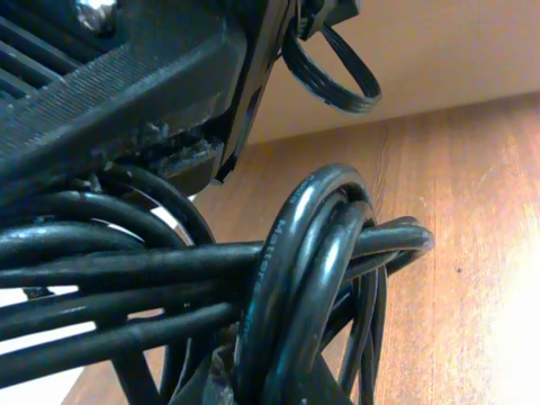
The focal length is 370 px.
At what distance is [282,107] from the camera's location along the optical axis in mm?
847

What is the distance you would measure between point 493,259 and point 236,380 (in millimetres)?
467

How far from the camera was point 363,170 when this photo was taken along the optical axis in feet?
2.20

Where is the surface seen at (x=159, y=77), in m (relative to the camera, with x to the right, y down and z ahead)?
(-0.019, -0.021, 0.062)

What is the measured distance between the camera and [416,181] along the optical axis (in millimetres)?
592

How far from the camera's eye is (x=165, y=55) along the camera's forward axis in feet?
0.21

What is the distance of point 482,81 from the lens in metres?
0.67

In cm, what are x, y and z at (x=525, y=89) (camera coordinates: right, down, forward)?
(46.2, -20.4, 65.0)

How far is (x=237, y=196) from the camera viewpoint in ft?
2.53

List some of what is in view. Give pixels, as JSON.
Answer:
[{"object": "cables", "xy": [304, 259]}]

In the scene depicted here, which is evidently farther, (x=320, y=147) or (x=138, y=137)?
(x=320, y=147)

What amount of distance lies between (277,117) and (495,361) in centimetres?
66.0

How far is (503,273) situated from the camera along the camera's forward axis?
418 mm

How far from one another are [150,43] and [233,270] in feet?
0.15

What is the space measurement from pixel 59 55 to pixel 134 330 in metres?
0.05

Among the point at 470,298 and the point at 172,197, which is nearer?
the point at 172,197

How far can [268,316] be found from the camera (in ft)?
0.23

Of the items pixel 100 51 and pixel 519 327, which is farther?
pixel 519 327
